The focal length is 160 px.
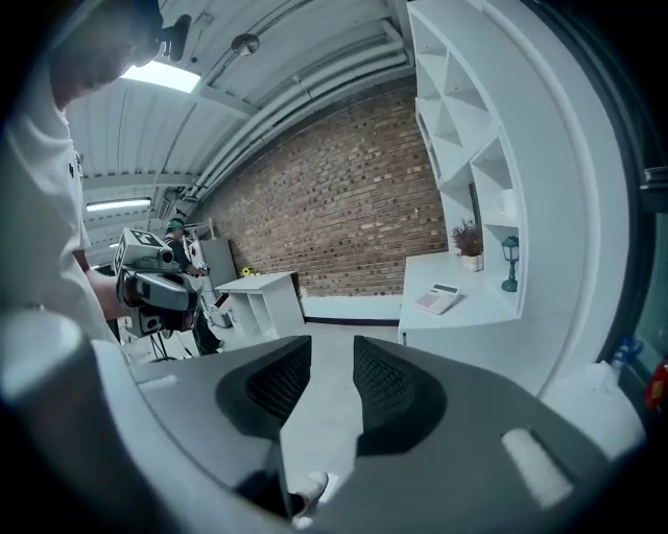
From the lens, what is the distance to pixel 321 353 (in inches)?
57.34

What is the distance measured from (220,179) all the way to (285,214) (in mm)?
1760

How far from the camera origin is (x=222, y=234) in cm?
265.3

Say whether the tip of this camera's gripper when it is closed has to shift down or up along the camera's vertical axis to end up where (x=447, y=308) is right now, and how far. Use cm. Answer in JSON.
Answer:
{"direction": "down", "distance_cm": 9.8}

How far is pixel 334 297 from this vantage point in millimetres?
1877

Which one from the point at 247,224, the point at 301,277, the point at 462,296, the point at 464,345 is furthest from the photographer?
the point at 247,224

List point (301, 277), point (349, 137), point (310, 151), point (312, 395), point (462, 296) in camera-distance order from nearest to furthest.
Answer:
point (462, 296), point (312, 395), point (349, 137), point (310, 151), point (301, 277)

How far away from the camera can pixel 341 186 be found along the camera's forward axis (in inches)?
60.65

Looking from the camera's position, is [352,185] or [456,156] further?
[352,185]

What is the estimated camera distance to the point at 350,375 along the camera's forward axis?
1110mm

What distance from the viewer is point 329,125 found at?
1416 millimetres

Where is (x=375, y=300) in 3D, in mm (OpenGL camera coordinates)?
(445, -414, -1665)

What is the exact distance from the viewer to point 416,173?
1219 mm

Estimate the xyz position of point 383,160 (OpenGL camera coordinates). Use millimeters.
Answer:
(465, 975, -1308)

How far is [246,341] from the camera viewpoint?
1834 millimetres

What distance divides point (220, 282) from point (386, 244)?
2611 mm

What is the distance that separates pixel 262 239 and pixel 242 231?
0.50 metres

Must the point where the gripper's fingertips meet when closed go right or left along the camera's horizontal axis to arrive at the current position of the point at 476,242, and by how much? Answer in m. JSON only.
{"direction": "right", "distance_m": 0.692}

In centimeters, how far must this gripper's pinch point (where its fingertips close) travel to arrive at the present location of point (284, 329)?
188.2

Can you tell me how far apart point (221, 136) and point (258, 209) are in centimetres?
130.1

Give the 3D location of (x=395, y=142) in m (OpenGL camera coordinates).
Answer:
(0.569, 1.132, -1.218)

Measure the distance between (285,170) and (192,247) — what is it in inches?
79.29

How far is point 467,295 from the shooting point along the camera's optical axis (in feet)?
1.58

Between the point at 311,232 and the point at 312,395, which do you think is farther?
the point at 311,232

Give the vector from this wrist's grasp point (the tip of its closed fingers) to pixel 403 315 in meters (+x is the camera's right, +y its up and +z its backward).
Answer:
(0.246, -0.129, -0.401)

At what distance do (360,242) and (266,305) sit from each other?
1186 millimetres

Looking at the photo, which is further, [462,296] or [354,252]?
[354,252]
